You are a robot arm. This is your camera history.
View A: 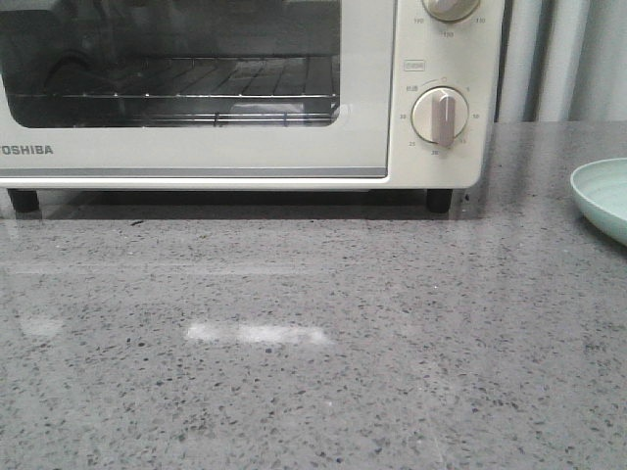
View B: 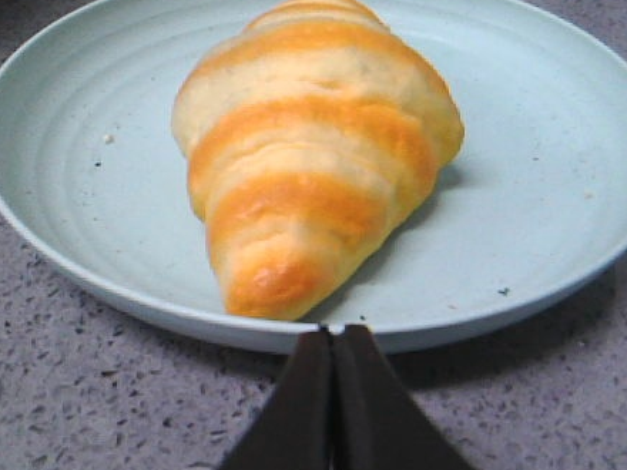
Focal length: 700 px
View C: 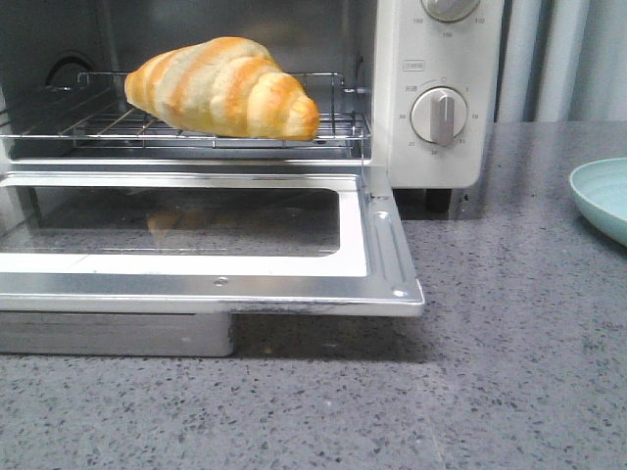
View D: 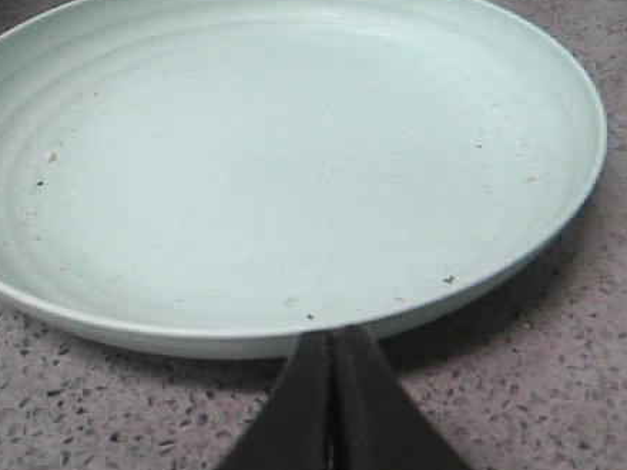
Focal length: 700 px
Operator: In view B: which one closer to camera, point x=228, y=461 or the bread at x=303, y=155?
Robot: I'd say point x=228, y=461.
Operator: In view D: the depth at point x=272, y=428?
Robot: 3 in.
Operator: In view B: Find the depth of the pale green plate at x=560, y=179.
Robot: The depth is 9 in.
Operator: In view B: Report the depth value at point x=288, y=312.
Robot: Its depth is about 6 in.
